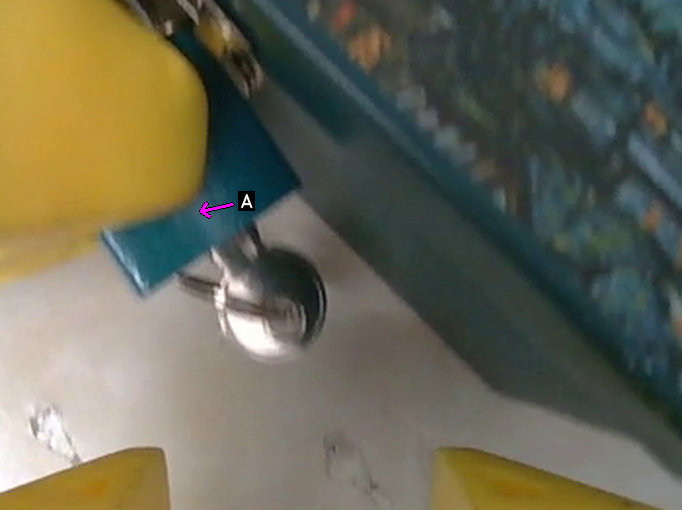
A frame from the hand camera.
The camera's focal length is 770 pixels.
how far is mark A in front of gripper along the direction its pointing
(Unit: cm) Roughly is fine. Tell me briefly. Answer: I'd say 1cm.
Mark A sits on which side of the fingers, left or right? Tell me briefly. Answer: Left!
